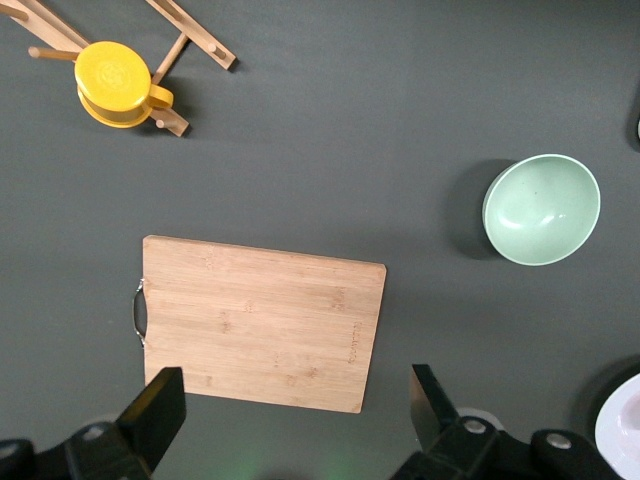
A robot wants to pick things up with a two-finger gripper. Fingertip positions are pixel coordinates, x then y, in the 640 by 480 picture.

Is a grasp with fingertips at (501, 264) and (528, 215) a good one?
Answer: Yes

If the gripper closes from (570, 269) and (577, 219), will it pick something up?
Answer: No

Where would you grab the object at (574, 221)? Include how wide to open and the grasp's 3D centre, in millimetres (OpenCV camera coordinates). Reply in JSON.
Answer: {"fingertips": [[503, 263], [526, 216]], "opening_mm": 66, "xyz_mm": [247, -5, 497]}

